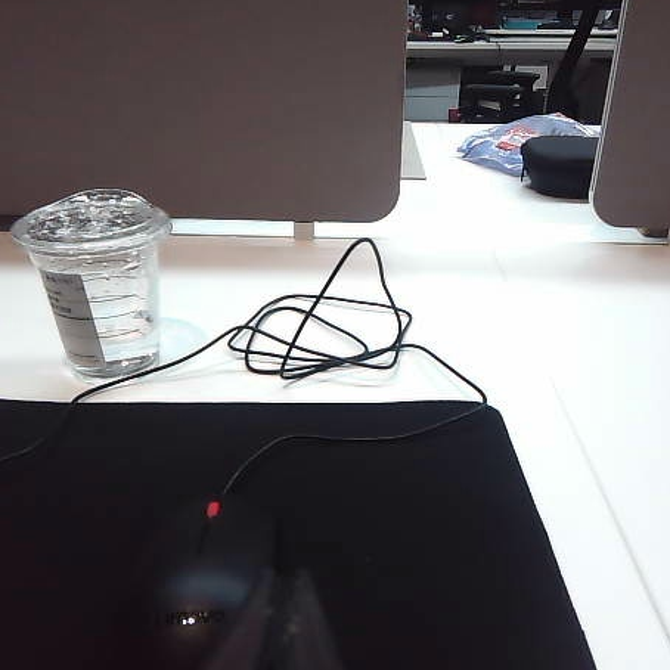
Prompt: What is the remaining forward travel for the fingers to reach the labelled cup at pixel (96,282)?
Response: Roughly 0.311m

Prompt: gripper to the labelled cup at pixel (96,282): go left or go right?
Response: Left

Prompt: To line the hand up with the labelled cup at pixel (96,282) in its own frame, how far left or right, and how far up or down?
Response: 0.156m to the left and 0.108m down

